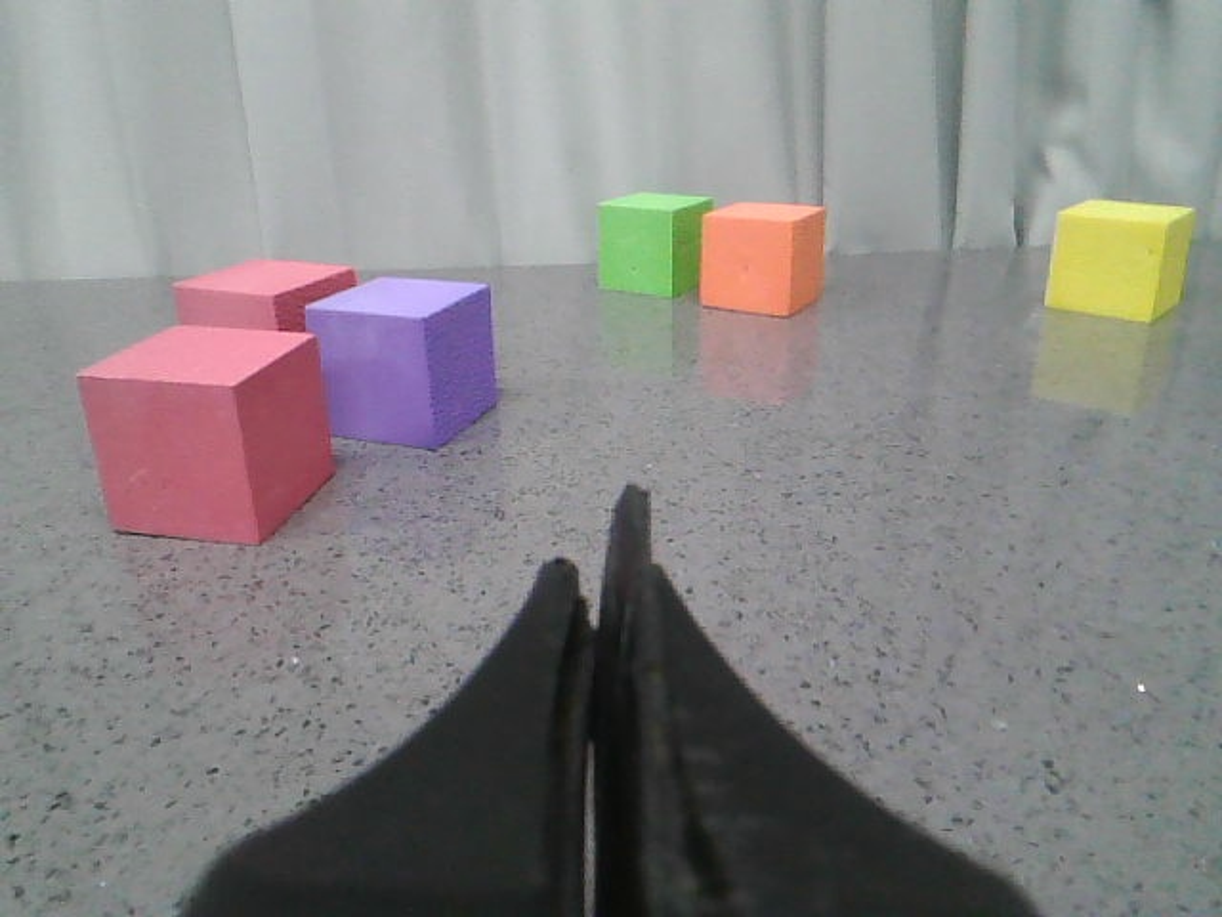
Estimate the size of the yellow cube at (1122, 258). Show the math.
Physical size ~ 7.9 cm
Edges: (1052, 247), (1184, 268)
Size in pixels = sqrt((1184 - 1052)**2 + (268 - 247)**2) = 134 px
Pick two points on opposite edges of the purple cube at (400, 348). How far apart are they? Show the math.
Physical size ~ 8.0 cm
Edges: (400, 279), (400, 444)
Size in pixels = 444 - 279 = 165 px
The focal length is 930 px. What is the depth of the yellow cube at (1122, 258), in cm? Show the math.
Depth = focal length * physical size / size in pixels = 930 * 7.9 / 134 = 54.8 cm
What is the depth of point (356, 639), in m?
0.28
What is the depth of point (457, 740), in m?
0.08
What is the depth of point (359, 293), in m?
0.43
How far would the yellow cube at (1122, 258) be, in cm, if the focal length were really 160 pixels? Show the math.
Depth = focal length * physical size / size in pixels = 160 * 7.9 / 134 = 9.4 cm
